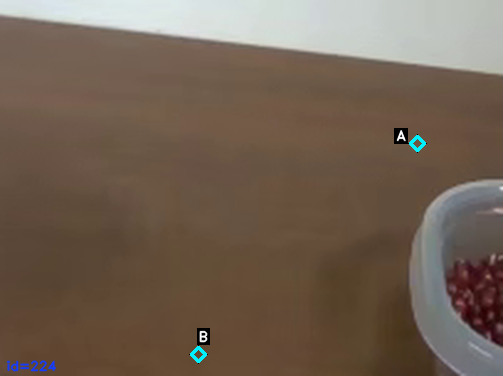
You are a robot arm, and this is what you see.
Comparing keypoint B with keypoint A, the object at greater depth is keypoint A.
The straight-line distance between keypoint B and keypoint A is 23 cm.
